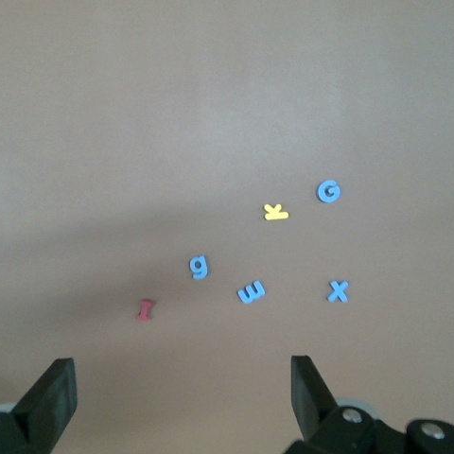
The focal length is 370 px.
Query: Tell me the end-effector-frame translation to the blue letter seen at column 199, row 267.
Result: 0.1 centimeters right, 4.0 centimeters down, 37.2 centimeters forward
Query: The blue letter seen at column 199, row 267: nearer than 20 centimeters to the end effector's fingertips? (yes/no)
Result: no
